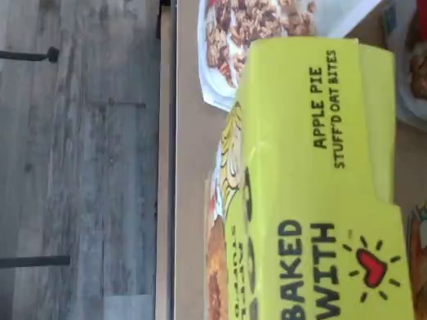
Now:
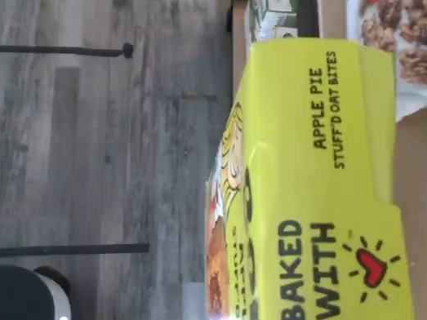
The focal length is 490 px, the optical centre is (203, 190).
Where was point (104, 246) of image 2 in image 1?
[21, 258]
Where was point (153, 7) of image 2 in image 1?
[82, 12]
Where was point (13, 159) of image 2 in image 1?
out of view
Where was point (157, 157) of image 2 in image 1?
[81, 165]
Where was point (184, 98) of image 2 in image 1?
[111, 105]
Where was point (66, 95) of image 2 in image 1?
out of view
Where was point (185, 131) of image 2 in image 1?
[112, 138]
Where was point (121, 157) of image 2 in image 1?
[42, 165]
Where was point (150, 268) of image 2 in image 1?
[70, 281]
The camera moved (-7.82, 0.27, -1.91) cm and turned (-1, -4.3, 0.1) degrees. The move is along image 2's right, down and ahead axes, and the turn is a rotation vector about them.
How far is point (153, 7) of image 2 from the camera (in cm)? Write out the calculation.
In image 1: (82, 12)
Lens distortion: small
Corrected for the turn = (82, 12) rotated by (1, 4.3, -0.1) degrees = (119, 5)
Disparity in x = 119 - 153 = -34 px
Pixels from centre = 119 - 203 = -84 px
Depth = (focal length * move right - pixels from centre * move ahead) / disparity = (490 * (-7.82) - (-84) * (-1.91)) / (-34) = (-3831.8 - 160.44) / (-34) = -3992.24 / (-34) = 117.4 cm
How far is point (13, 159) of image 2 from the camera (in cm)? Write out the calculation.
In image 1: out of view, so can't triangulate
Depth by eye ≈ 106.5 cm
